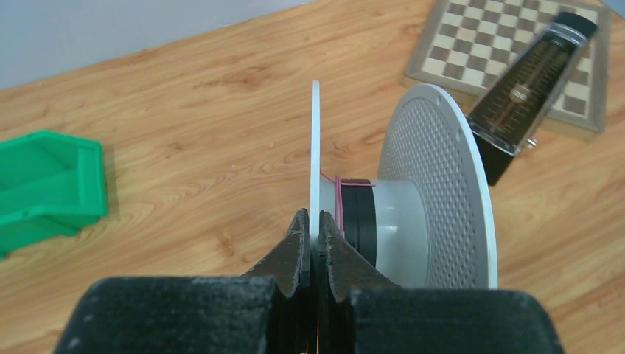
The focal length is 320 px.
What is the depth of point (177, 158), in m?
0.47
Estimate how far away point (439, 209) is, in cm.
15.6
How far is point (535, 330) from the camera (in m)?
0.03
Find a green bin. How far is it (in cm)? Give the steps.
Location: (53, 189)
Edge pixels: (53, 132), (53, 236)
Apparent span = 236 − 132 = 104 px
Actual span ≈ 13.4 cm
Distance from the camera = focal length × actual span / apparent span = 320 × 13.4 / 104 = 41.2 cm
